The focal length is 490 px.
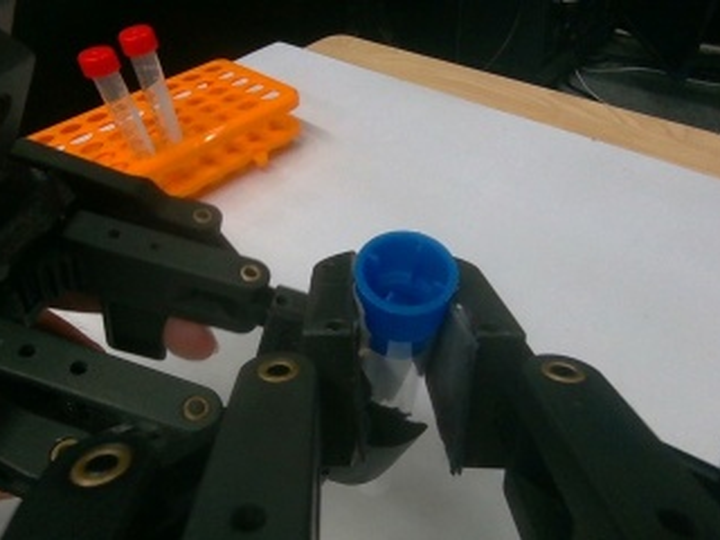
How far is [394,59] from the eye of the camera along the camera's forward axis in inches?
22.65

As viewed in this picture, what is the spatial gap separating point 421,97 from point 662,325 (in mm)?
296

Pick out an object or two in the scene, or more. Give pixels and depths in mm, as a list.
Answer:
- blue cap (403,284): 103 mm

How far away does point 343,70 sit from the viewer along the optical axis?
1.707ft

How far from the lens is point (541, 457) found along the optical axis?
0.214 feet

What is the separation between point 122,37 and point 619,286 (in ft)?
1.090

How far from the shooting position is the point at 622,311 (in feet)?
0.896

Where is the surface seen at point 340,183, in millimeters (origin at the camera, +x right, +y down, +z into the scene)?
(-15, -67, 378)

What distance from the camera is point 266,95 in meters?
0.399

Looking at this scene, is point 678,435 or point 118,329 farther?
point 678,435

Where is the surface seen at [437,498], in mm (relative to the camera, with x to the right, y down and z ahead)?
(33, 98, 211)

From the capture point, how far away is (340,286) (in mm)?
91

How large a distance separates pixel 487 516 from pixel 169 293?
16.1cm

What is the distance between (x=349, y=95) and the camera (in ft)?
1.576

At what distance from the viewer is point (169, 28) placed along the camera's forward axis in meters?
1.029

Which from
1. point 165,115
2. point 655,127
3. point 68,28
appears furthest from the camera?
point 68,28

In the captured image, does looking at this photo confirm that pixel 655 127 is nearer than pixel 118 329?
No

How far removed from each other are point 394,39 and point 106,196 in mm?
1571
